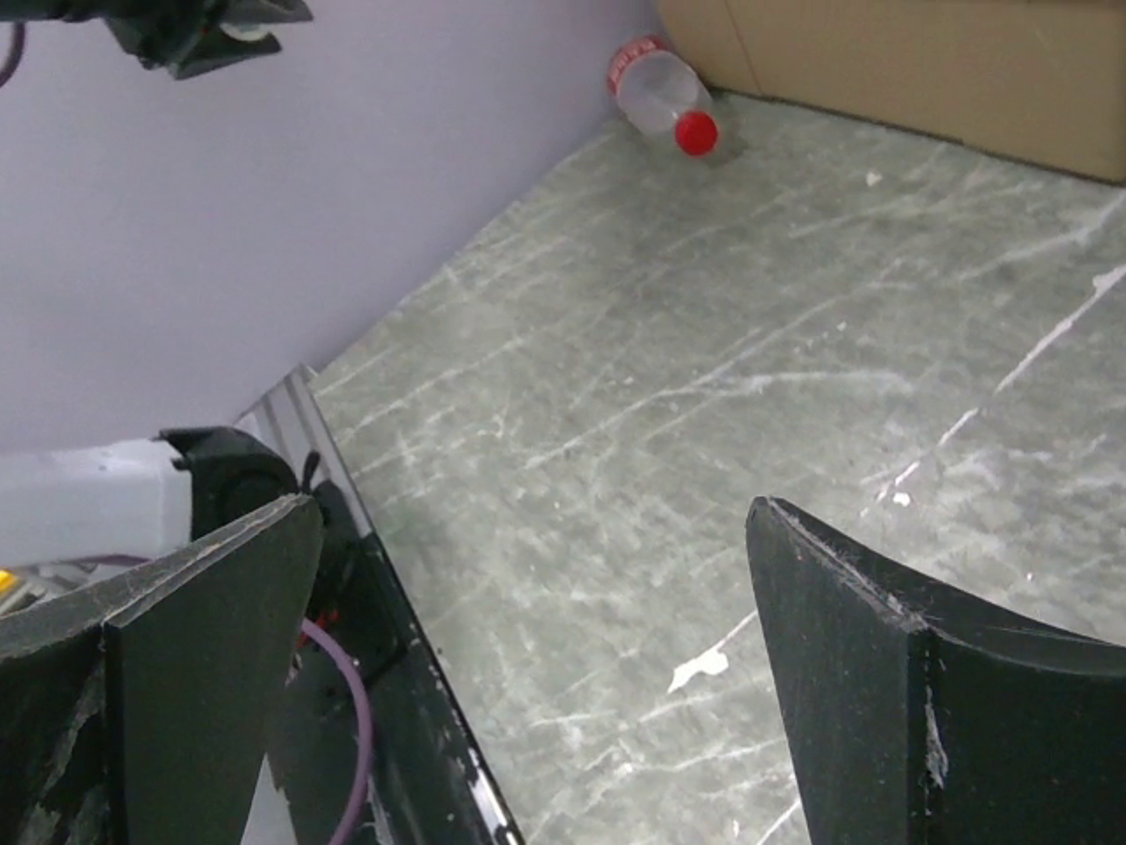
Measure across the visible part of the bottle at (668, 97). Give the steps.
Physical span ≈ 7.0 cm
Edge pixels: (638, 128), (694, 72)
Span in the image = sqrt((694 - 638)^2 + (128 - 72)^2) = 79 px
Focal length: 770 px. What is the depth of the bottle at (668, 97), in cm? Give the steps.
Depth = focal length * physical span / span in the image = 770 * 7.0 / 79 = 68.2 cm
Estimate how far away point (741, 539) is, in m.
0.416
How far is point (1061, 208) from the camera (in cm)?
43.9
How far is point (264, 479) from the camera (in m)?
0.470
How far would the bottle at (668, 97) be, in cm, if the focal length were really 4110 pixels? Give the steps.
Depth = focal length * physical span / span in the image = 4110 * 7.0 / 79 = 364.2 cm
